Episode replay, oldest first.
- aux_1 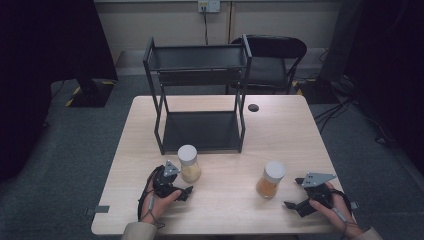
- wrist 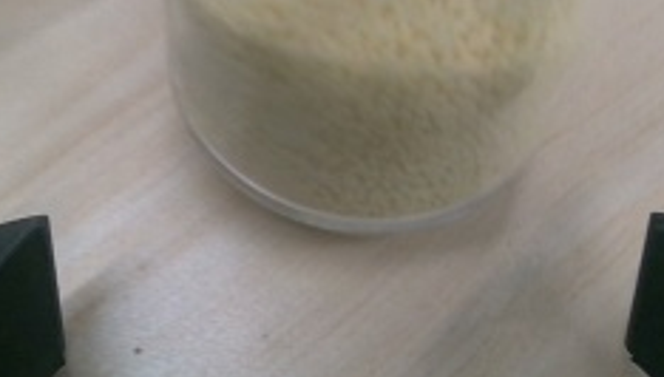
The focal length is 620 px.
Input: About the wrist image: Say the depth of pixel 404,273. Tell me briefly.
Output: The depth is 14.5 cm.
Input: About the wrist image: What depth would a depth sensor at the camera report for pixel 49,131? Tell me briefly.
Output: 16.0 cm from the camera.
